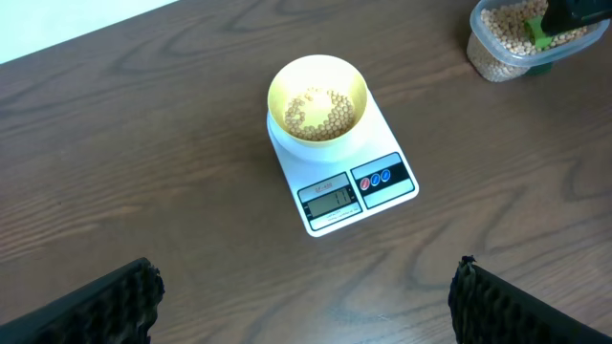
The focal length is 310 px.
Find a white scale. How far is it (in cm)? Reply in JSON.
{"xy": [351, 180], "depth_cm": 39.5}
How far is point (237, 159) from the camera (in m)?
0.437
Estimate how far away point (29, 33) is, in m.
0.504
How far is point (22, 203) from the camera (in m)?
0.433
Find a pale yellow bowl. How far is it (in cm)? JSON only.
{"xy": [323, 72], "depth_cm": 40.0}
